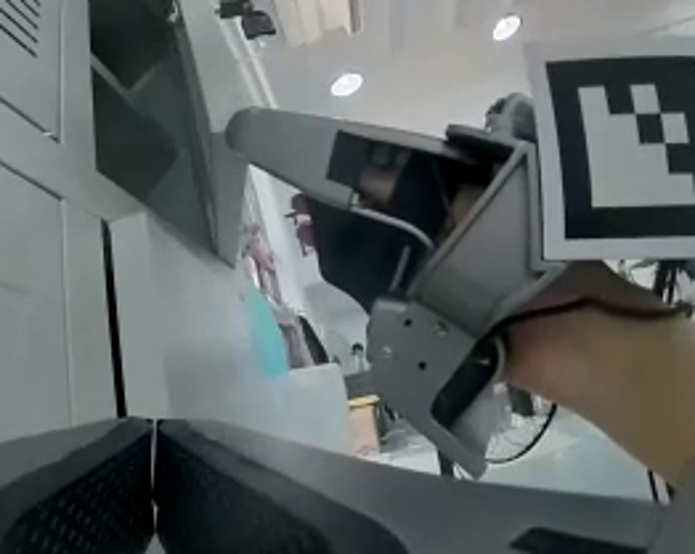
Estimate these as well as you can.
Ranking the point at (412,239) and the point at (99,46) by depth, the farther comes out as the point at (99,46).
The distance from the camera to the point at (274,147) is 164mm.
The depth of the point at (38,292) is 111mm.
